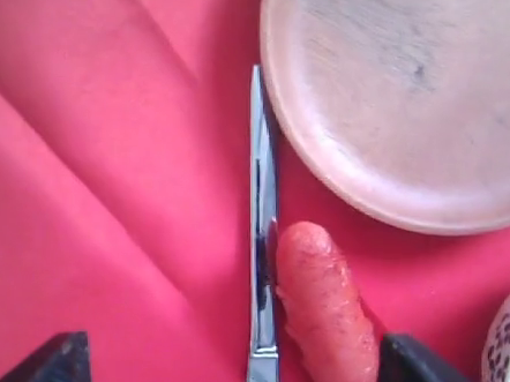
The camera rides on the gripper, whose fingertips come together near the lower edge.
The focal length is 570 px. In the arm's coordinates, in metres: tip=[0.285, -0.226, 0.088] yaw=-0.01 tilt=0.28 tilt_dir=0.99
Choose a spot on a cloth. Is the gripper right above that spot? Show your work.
Cloth: at (57, 114)
Spot straight below the gripper: (196, 274)
Offset right in the picture ≈ -0.050 m
Offset up in the picture ≈ 0.060 m
Picture right, in the arm's axes = (cos(yaw), sin(yaw)) = (cos(-0.01), sin(-0.01)) = (1.000, -0.010)
Picture up, in the arm's axes = (-sin(yaw), cos(yaw)) = (0.010, 1.000)
Move = offset right · picture right + offset up · picture up = -0.050 · (1.000, -0.010) + 0.060 · (0.010, 1.000) = (-0.049, 0.060) m
Target = tip + move = (0.285, -0.226) + (-0.049, 0.060) = (0.236, -0.166) m
Length of the move = √((-0.049)² + 0.060²) = 0.077 m
Lined up (within 0.02 m)? 0.077 ≥ 0.02, so no
